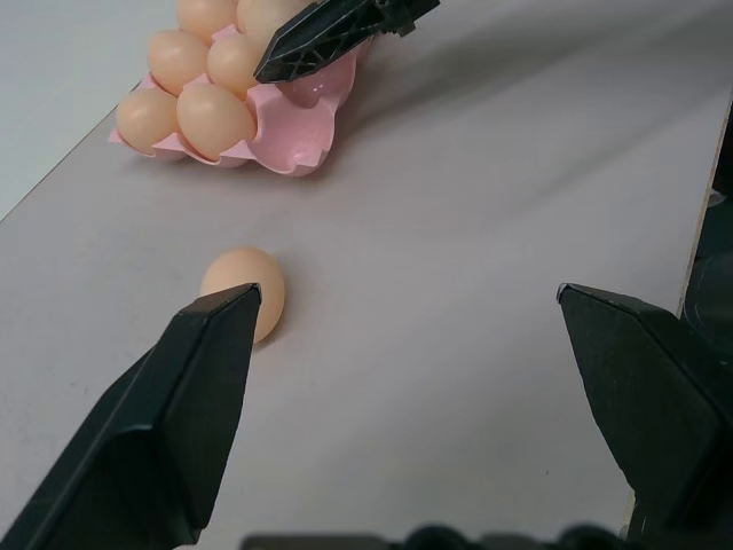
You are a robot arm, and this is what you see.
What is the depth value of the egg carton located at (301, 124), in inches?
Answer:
approximately 10.5 inches
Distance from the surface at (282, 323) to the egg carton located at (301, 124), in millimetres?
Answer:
approximately 122 millimetres
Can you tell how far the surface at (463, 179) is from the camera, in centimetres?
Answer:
approximately 24.9 centimetres
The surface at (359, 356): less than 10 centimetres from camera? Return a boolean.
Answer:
false
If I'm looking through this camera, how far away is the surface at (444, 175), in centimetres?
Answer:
approximately 25.2 centimetres
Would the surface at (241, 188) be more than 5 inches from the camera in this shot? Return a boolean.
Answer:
true
